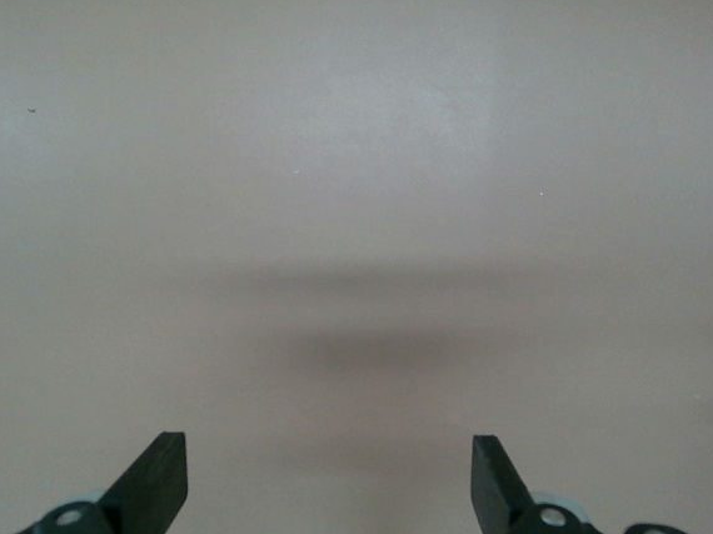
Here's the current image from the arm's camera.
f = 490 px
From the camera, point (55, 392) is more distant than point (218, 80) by 3.2 inches.
